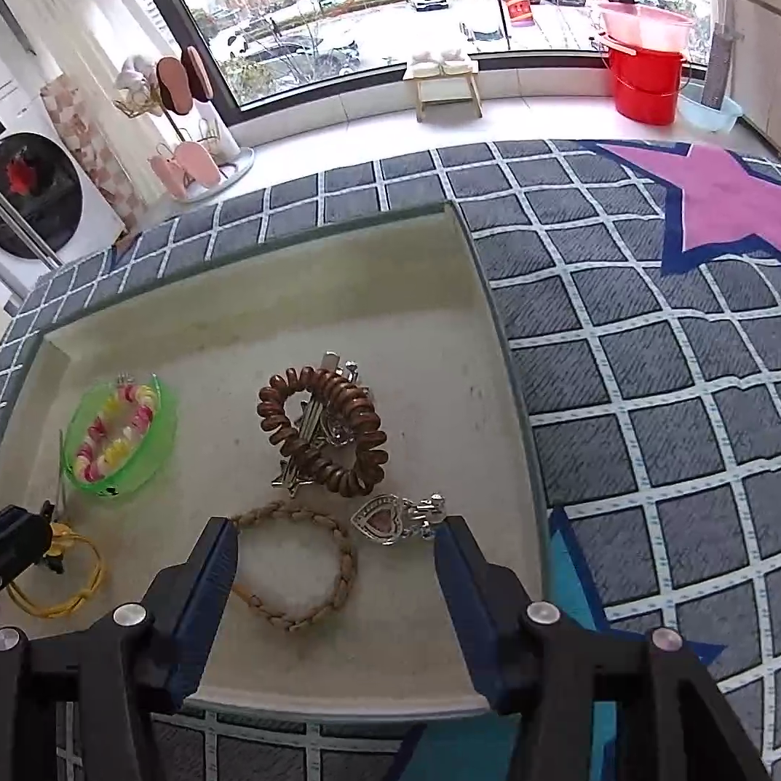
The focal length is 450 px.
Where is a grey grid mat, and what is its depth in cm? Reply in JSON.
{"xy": [710, 428], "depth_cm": 13.5}
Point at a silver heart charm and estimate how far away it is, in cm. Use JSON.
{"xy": [383, 518], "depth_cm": 16.1}
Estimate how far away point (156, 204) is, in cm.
171.9
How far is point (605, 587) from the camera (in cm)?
12.6
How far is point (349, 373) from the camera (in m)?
0.200
